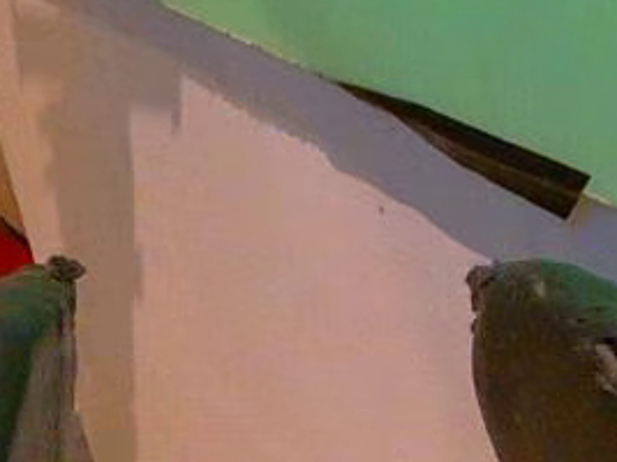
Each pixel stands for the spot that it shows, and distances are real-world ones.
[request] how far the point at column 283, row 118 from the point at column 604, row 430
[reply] 11.7 inches
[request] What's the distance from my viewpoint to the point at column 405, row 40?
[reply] 10.7 inches
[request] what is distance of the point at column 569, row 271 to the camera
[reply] 3.6 inches
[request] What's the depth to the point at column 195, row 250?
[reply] 19.2 inches
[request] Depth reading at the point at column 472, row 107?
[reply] 10.5 inches
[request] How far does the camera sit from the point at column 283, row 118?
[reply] 14.3 inches
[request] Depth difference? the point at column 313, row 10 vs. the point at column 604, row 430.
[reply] 8.6 inches
